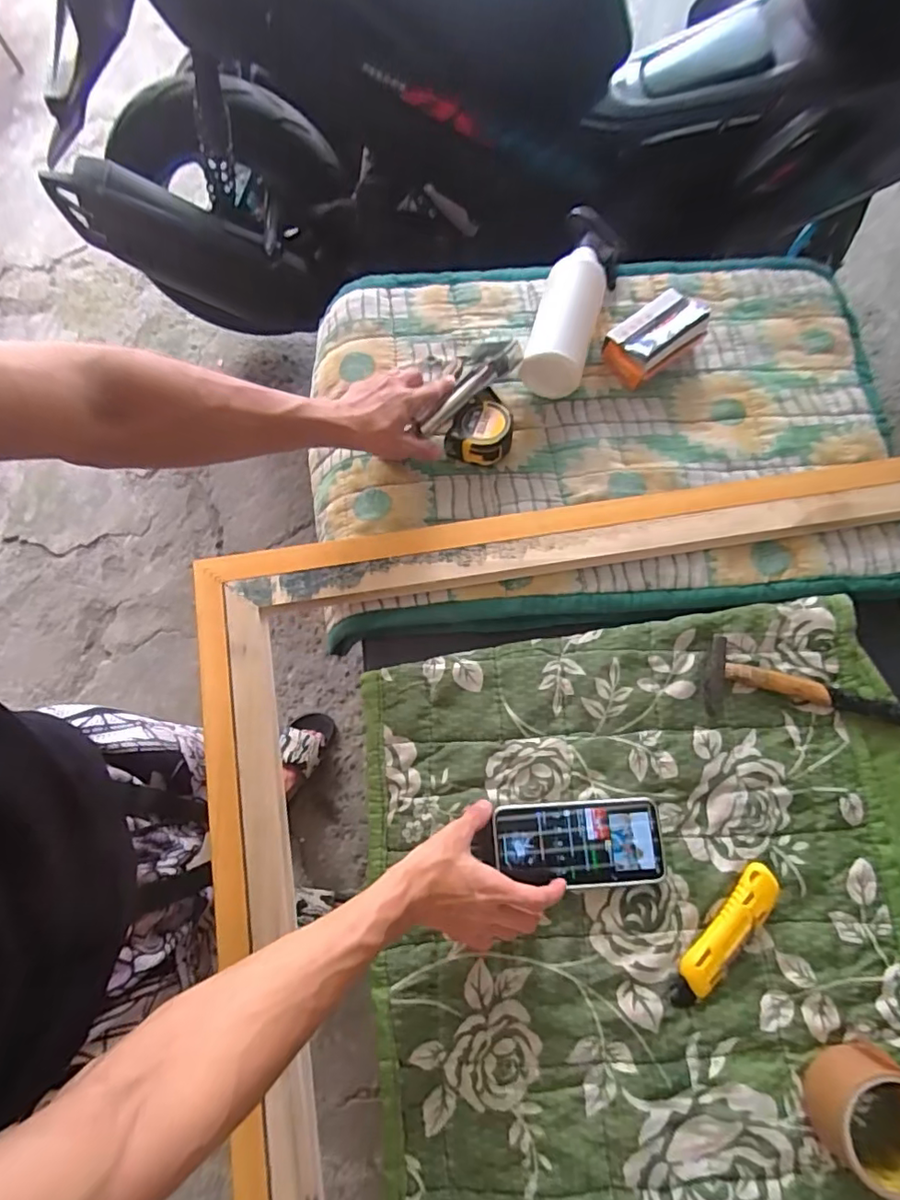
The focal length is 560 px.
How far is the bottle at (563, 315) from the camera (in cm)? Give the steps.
Endpoints: (601, 216), (538, 397)
Real size ≈ 22.5 cm
Apparent size = √((601 - 538)² + (397 - 216)²) = 192 px
Depth = focal length · real size / apparent size = 560 · 22.5 / 192 = 65.6 cm
